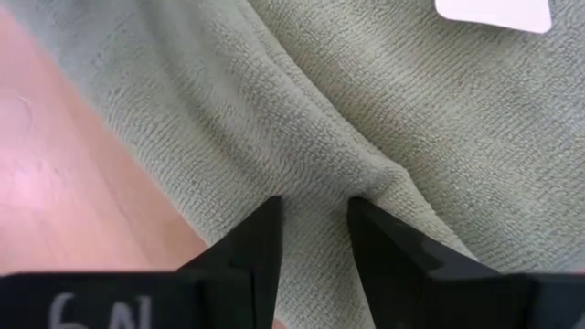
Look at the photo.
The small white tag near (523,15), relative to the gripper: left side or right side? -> right
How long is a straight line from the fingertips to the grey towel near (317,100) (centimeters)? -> 4.2
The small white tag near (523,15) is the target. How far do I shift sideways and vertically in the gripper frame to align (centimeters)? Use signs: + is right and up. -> [6.6, 6.8]
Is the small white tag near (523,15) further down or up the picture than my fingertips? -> up
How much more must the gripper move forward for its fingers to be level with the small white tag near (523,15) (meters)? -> 0.013
